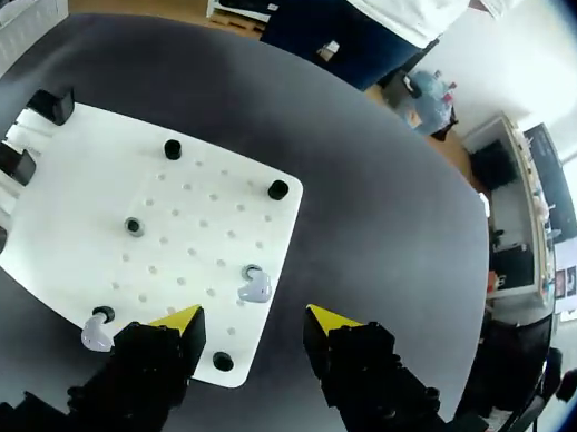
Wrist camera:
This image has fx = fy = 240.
(1) Is the point at 203,405 or is the point at 193,313 the farther one from the camera? Answer in a sentence.
Solution: The point at 203,405 is more distant.
(2) i need the depth for the point at 266,189
(in mm) Tell me briefly.
Solution: 170 millimetres, roughly.
(3) Please tell me the depth of the point at 440,210 as seen from the camera. (in mm) Tell me briefly.
Solution: Somewhere near 262 millimetres.
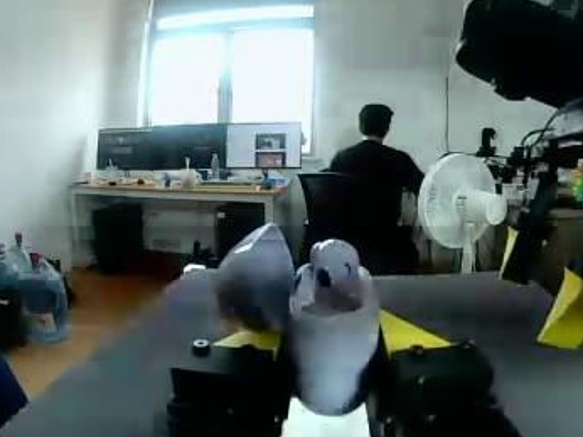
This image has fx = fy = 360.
(4) Is the point at 314,191 or is the point at 540,404 the farther one from the camera? Answer in a sentence.
Solution: The point at 314,191 is more distant.
(5) i need the depth for the point at 479,113
(in mm) Tell me briefly.
Solution: 2569 millimetres, roughly.
(6) Please tell me the depth of the point at 309,203 as seen from the camera. (in mm) Tell me briefly.
Solution: Somewhere near 1856 millimetres.
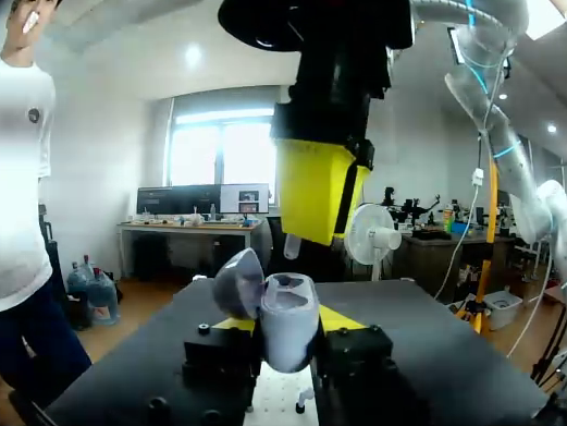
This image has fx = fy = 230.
(7) Is the point at 160,204 or is the point at 291,210 the farther one from the camera? Answer in a sentence.
Solution: The point at 160,204 is more distant.
(8) i need the depth for the point at 195,259
(in mm) Tell me briefly.
Solution: 2906 millimetres, roughly.
(9) Please tell me the depth of the point at 125,166 as seen from the camera. (in mm) Tell me briefly.
Solution: Somewhere near 2420 millimetres.
